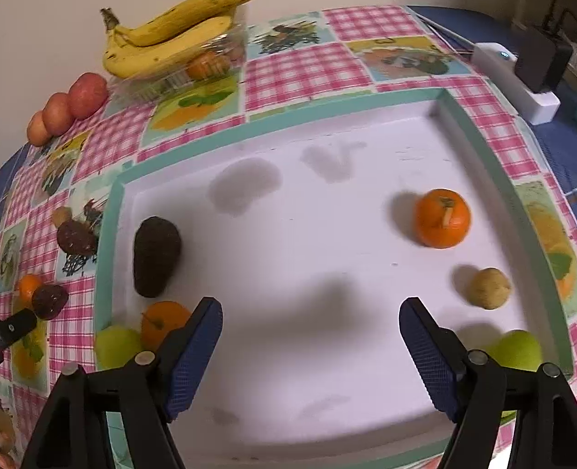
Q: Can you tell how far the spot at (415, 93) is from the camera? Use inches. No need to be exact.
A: Roughly 7 in.
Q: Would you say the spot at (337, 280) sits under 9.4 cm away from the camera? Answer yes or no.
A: No.
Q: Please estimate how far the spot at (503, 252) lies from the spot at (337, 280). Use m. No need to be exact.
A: Roughly 0.11 m.
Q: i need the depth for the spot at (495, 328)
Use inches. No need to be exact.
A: 5 in from the camera.
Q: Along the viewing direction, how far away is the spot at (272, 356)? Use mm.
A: 154 mm or so.
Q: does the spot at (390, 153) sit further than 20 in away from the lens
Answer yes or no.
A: No.
